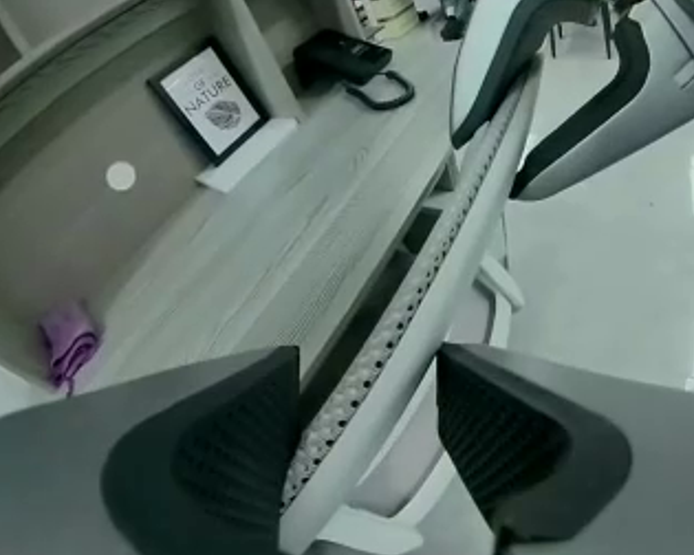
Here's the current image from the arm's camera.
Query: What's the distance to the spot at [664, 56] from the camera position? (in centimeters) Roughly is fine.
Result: Around 7 centimeters.
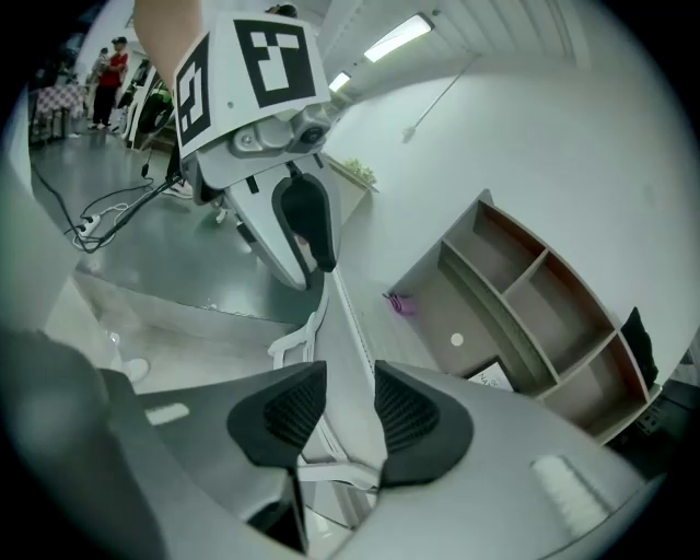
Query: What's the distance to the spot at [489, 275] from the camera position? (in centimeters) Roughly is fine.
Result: Around 51 centimeters.
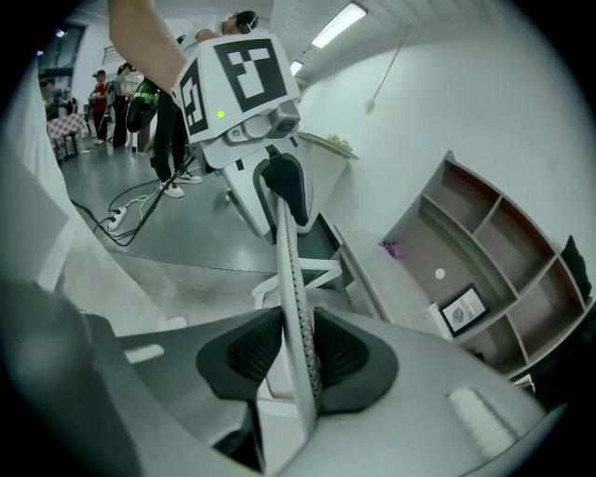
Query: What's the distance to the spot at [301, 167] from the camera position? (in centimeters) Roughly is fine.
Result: Around 15 centimeters.
